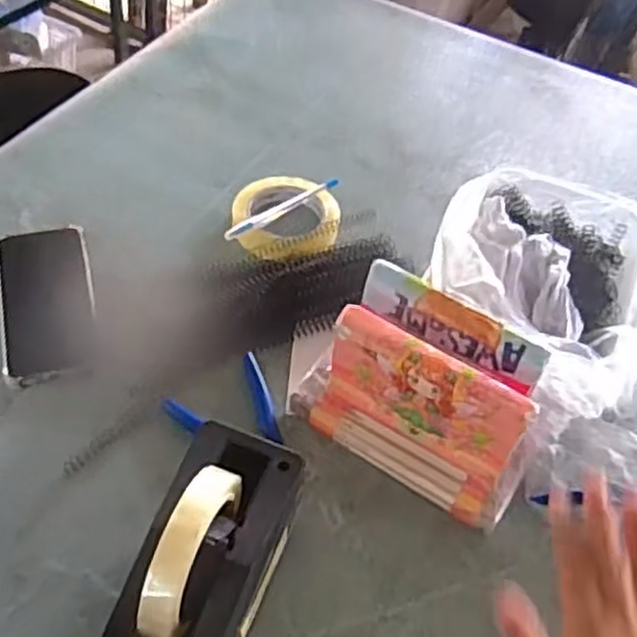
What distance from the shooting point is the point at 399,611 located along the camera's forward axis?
1.739ft

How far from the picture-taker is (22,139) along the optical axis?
79.7 cm

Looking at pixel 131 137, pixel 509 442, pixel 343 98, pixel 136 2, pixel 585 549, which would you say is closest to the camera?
pixel 585 549

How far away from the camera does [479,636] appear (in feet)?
1.710

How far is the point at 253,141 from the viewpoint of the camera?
86.7cm

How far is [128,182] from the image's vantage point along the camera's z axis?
0.781m

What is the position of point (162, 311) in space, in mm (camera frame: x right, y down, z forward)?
(-139, -7, 655)

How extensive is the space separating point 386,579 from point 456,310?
7.99 inches

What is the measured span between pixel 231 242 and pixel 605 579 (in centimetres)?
45.0

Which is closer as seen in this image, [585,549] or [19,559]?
[585,549]

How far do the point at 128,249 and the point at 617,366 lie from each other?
446mm

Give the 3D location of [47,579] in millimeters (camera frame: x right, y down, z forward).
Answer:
(-189, 182, 520)

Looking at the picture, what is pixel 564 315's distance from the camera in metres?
0.620

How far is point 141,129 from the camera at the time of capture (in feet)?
2.752

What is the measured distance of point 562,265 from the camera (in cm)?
64.2

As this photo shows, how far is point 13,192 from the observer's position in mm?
744

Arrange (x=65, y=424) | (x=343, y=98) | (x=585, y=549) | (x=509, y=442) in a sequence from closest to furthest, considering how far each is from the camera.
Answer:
1. (x=585, y=549)
2. (x=509, y=442)
3. (x=65, y=424)
4. (x=343, y=98)

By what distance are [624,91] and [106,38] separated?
2.042m

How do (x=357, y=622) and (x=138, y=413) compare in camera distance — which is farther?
(x=138, y=413)

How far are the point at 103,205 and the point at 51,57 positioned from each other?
1466 millimetres

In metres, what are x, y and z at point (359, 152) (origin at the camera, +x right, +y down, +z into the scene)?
(0.048, -0.197, 0.871)

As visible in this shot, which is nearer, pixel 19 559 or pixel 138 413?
pixel 19 559

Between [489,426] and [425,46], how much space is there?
676 mm
